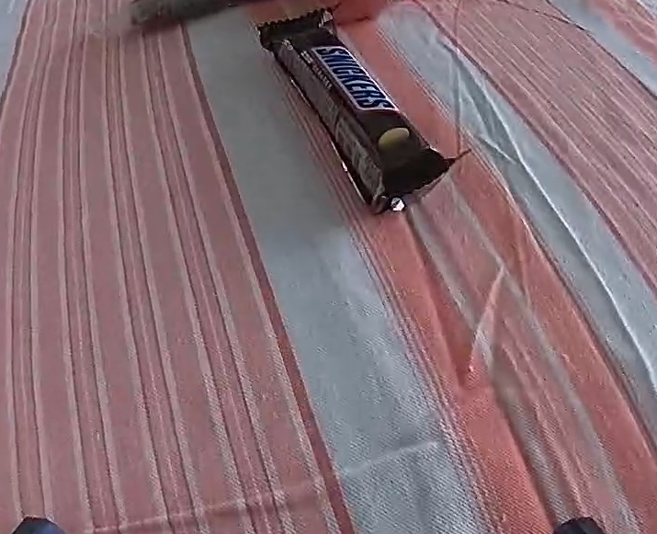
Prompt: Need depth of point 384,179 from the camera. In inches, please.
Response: roughly 5.9 in

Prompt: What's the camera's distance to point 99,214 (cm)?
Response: roughly 15.9 cm

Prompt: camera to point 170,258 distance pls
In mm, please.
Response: roughly 148 mm

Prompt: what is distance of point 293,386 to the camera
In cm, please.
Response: roughly 12.6 cm

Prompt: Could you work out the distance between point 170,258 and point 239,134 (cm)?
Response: roughly 5.5 cm

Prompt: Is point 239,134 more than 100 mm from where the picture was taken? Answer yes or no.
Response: yes

